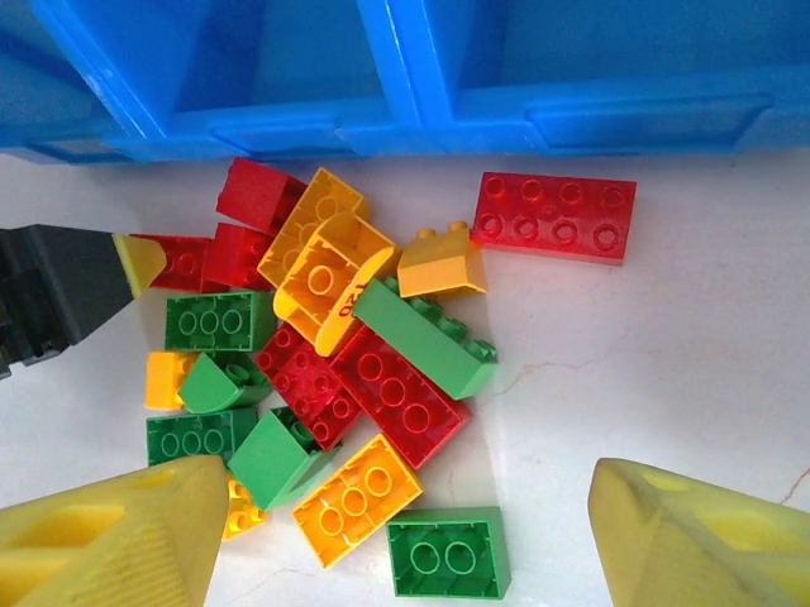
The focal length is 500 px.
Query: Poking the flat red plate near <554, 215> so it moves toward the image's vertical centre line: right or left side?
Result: Right.
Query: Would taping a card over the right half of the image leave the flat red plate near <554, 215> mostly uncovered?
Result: No.
